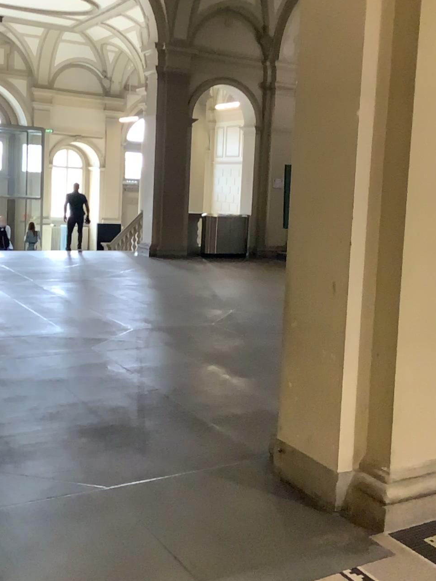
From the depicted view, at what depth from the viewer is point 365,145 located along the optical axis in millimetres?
3607

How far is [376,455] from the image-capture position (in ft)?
12.4

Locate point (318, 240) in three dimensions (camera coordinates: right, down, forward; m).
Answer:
(0.54, -0.27, 3.83)

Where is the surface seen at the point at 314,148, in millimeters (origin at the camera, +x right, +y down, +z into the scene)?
(518, -758, 3805)

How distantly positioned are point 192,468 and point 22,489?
95 centimetres

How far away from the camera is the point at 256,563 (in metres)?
3.22

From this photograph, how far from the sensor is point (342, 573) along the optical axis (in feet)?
10.3

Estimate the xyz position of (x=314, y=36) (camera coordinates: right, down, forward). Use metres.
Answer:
(0.52, -1.36, 3.77)

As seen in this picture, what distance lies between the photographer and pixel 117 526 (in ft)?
11.7

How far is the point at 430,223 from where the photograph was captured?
11.7ft

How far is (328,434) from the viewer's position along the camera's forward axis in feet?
12.6

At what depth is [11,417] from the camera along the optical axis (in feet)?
16.3

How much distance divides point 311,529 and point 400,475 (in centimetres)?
53

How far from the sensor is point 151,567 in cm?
318
